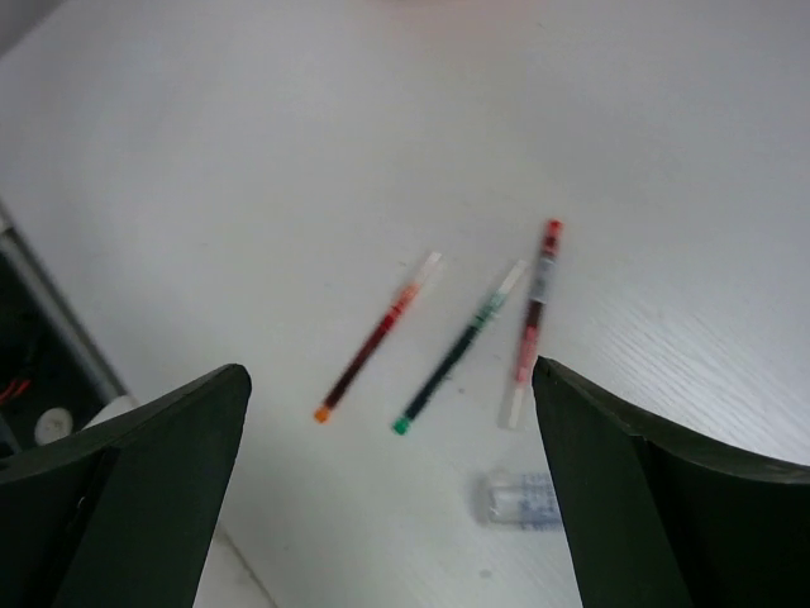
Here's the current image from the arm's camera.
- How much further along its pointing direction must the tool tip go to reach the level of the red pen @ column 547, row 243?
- 167 mm.
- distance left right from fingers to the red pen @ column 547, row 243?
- Right 100 mm.
